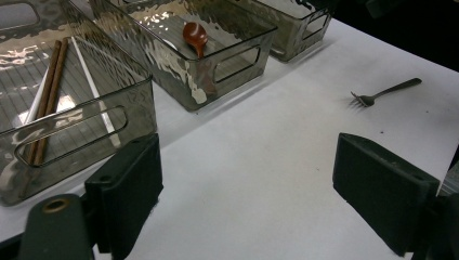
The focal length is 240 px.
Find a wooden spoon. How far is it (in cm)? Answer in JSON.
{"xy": [195, 35], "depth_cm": 38.1}
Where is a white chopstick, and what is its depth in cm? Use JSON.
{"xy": [114, 138], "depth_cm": 22.9}
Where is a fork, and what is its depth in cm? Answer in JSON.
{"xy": [365, 100], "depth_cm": 35.5}
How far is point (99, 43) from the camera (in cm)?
29.1
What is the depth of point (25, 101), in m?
0.275
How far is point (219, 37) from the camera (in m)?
0.410
